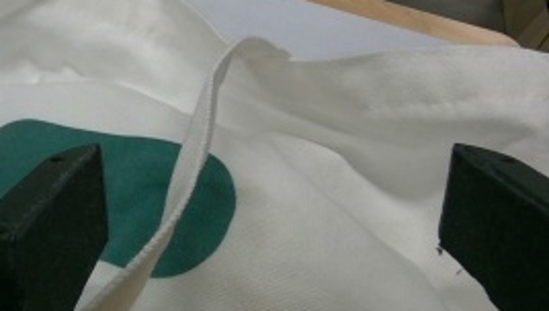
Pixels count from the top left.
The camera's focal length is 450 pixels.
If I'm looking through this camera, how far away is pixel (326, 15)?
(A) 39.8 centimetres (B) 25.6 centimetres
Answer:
A
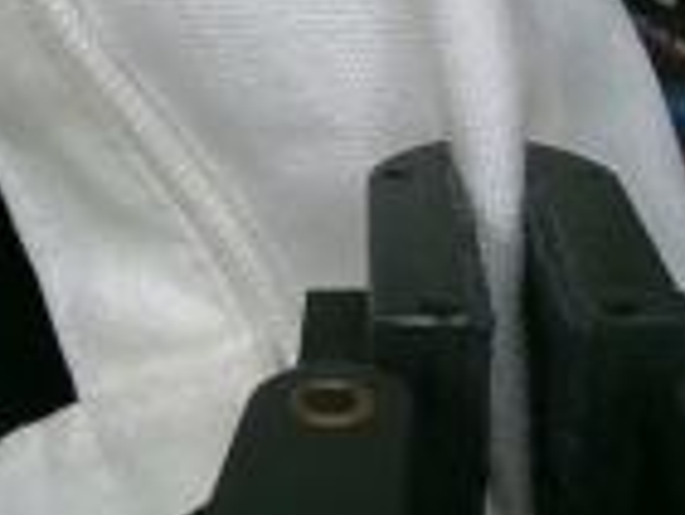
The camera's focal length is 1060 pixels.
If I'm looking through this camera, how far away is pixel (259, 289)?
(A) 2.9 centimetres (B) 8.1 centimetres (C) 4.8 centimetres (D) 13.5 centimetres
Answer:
D
